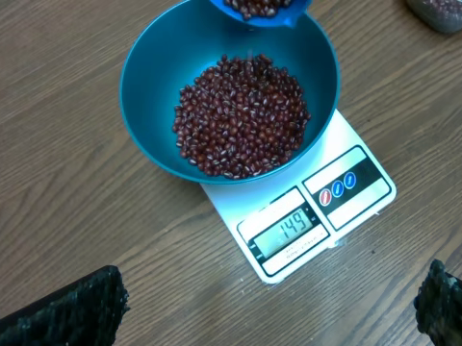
Operator: After going 14 cm forward, am I still short of the blue bowl at pixel (193, 34)? (Y/N)
Robot: Y
Operator: Which way, up or down in the wrist camera picture, should the jaws move so they point straight at the blue bowl at pixel (193, 34)? Answer in a sentence.
Robot: The gripper, to aim squarely at the blue bowl at pixel (193, 34), must move in the image up.
Operator: Depth estimate for the white scale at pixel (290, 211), please. No need to be exact. Answer in a sentence.
Robot: The white scale appears at a camera distance of 29 cm.
Operator: gripper has to go left to reach the blue bowl at pixel (193, 34)? (Y/N)
Robot: Y
Operator: Is the gripper lined up with the white scale to within 5 cm? (Y/N)
Robot: N
